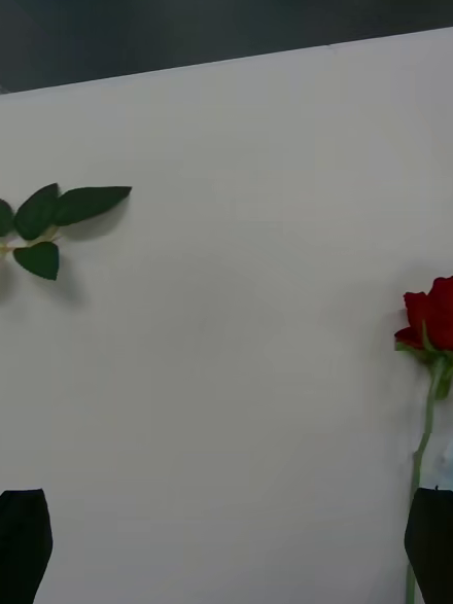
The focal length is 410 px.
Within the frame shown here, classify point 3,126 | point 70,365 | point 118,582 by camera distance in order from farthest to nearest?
point 3,126
point 70,365
point 118,582

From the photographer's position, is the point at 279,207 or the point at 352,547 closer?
the point at 352,547

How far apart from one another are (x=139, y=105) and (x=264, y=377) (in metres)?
0.297

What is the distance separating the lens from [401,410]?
1.077 feet

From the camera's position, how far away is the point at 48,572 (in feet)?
0.843

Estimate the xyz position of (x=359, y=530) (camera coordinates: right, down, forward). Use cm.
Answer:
(9.7, 16.7, 29.1)

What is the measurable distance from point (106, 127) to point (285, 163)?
17.9 centimetres

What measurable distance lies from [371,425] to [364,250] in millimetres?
160

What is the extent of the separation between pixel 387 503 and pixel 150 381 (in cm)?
20.1

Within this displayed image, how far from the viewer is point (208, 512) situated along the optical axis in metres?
0.282

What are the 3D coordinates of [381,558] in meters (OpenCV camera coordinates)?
(0.111, 0.185, 0.286)

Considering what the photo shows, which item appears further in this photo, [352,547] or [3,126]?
[3,126]

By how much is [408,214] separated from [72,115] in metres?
0.345

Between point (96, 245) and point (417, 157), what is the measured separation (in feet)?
1.143

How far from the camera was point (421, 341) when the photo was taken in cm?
32.0

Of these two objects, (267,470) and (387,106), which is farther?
(387,106)

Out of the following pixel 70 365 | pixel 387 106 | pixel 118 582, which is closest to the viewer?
pixel 118 582

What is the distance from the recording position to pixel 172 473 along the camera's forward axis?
0.946 feet

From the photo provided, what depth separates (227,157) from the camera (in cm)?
39.8

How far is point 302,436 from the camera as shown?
310 millimetres

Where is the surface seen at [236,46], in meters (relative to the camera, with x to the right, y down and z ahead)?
(0.036, -0.943, 1.474)

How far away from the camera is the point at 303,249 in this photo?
0.371 m

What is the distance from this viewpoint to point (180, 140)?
0.398 m
